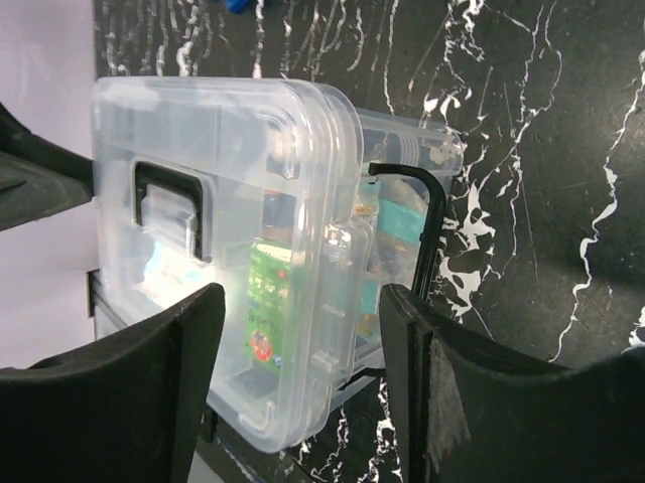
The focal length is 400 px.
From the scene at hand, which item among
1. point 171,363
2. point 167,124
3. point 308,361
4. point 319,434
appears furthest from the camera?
point 319,434

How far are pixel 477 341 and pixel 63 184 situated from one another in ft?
0.85

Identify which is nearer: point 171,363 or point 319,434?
point 171,363

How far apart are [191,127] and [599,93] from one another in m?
0.20

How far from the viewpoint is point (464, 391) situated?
70mm

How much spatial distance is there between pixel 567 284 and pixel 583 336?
0.03 m

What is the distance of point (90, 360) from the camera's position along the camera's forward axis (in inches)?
2.85

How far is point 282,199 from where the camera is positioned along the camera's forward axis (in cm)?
15.8

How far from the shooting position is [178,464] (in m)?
0.10

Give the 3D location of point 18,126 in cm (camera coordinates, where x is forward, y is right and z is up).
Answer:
(30.2, -23.5, 9.2)

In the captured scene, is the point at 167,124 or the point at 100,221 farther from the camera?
the point at 100,221

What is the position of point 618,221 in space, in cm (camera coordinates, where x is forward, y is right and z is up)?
(19.0, 14.3, 1.1)

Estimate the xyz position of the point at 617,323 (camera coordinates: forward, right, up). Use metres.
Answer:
(0.195, 0.147, -0.039)

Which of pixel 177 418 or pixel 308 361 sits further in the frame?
pixel 308 361

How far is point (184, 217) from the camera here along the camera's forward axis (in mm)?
203

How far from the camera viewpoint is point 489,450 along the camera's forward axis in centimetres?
6.5

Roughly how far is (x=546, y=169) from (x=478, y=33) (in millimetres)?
86

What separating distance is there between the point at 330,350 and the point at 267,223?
5.9cm

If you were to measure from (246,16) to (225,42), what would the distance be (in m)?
0.04

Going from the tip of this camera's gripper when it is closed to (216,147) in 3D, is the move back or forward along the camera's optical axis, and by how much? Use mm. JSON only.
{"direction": "forward", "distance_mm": 30}

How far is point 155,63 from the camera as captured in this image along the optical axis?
1.511 ft

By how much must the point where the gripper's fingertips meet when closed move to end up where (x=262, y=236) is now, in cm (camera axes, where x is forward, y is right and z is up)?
(2.1, -1.8, 2.0)

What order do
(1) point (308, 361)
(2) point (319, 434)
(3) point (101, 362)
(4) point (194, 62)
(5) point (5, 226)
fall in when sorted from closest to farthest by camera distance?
1. (3) point (101, 362)
2. (1) point (308, 361)
3. (5) point (5, 226)
4. (2) point (319, 434)
5. (4) point (194, 62)

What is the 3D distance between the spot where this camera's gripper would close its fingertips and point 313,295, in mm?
9

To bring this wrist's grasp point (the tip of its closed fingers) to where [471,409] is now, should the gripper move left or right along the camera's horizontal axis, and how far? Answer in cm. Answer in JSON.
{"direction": "right", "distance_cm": 3.3}

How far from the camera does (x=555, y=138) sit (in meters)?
0.20

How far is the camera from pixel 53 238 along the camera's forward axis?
2.138 ft
